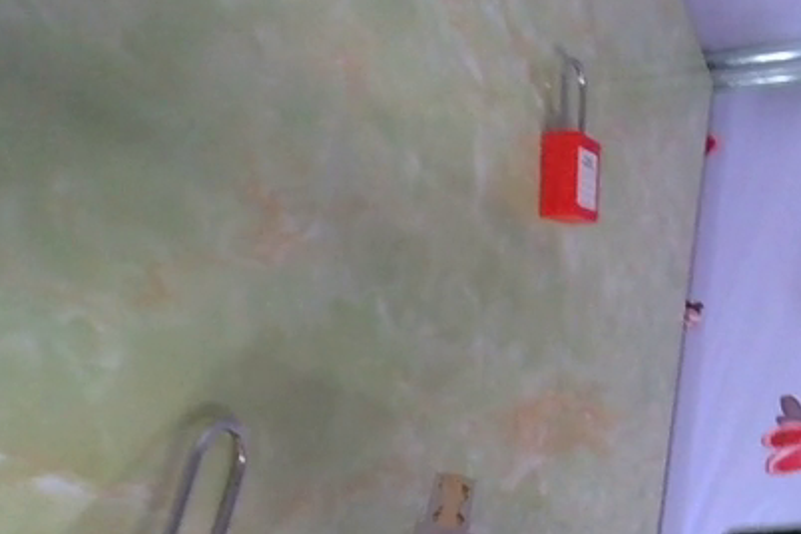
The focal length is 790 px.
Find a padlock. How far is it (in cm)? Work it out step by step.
Location: (570, 156)
Edges: (542, 136), (591, 138)
Size in pixels = sqrt((591 - 542)^2 + (138 - 136)^2) = 49 px
Real size: about 2.8 cm
Depth = focal length * real size / size in pixels = 790 * 2.8 / 49 = 45.1 cm
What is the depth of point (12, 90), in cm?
17.7
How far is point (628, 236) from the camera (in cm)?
55.8
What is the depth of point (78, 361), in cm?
19.6
